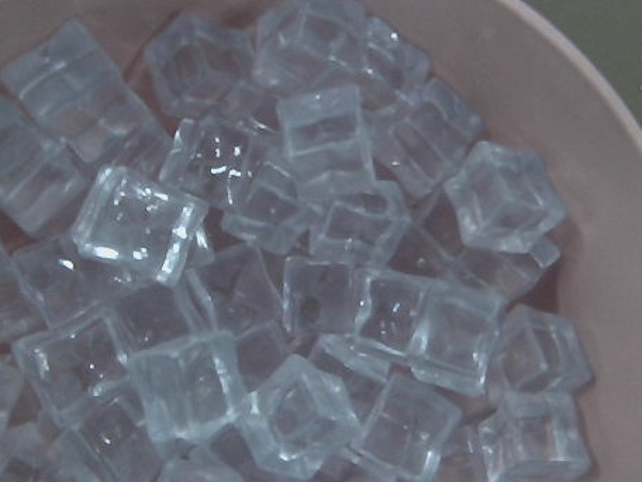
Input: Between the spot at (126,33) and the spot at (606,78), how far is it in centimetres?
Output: ~19.5 cm
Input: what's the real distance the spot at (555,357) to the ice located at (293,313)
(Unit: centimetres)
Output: ~7.6 cm
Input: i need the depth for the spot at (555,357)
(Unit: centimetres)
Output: ~18.9 cm
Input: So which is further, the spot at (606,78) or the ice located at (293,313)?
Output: the spot at (606,78)
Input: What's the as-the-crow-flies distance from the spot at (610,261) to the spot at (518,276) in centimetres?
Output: ~2.5 cm
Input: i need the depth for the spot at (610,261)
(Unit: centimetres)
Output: ~18.1 cm
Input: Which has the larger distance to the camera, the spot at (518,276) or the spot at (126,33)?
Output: the spot at (518,276)
